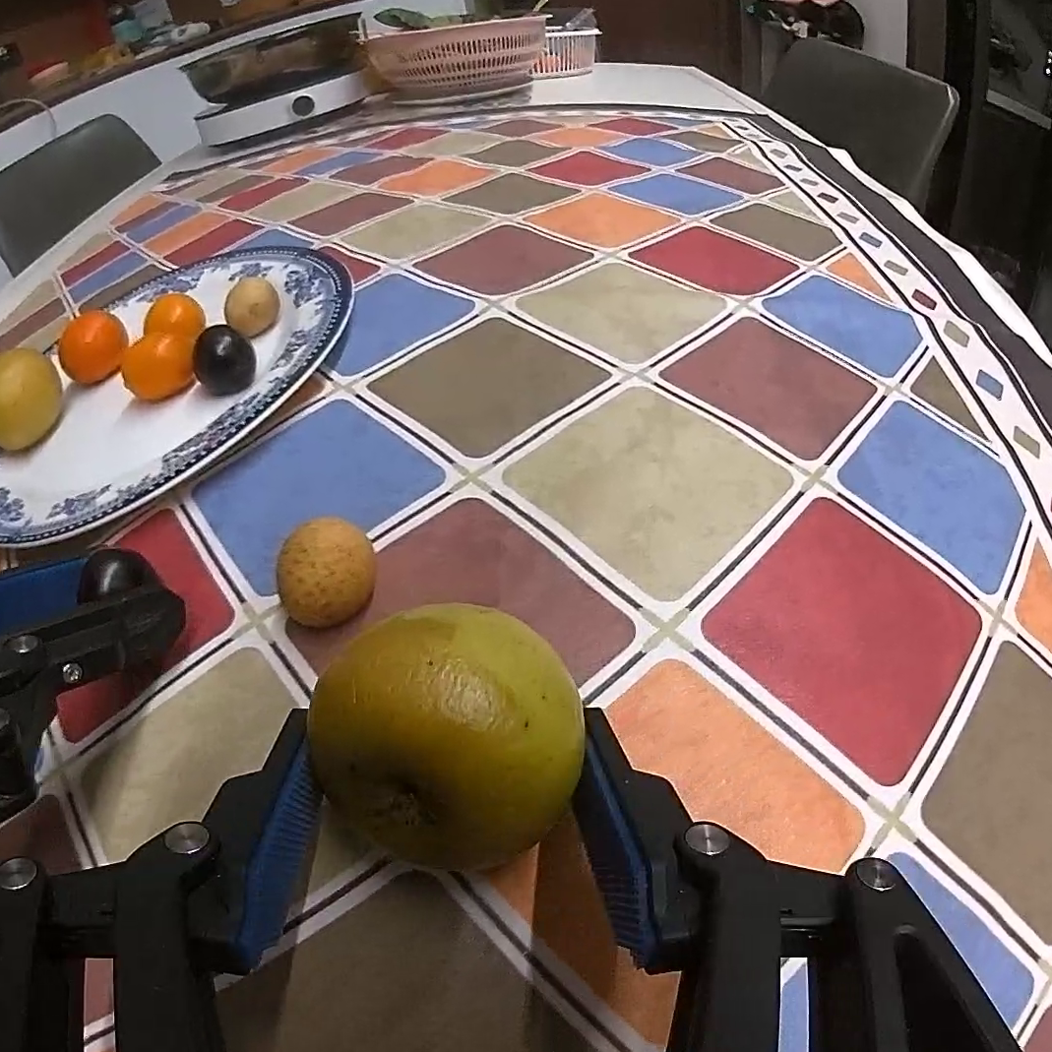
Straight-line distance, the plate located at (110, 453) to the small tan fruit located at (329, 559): 146 mm.
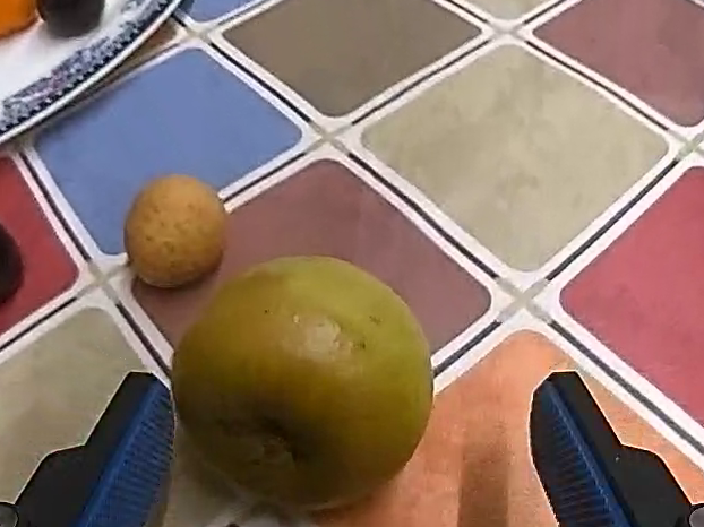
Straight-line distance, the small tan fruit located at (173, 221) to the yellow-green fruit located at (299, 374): 66 mm.
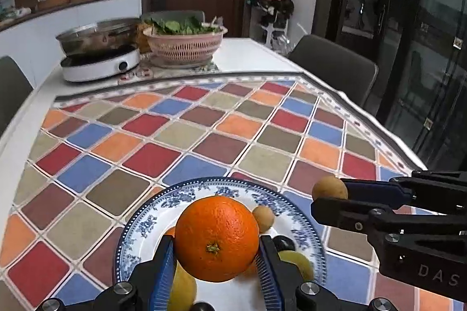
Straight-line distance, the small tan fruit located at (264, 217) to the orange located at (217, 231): 174 mm.
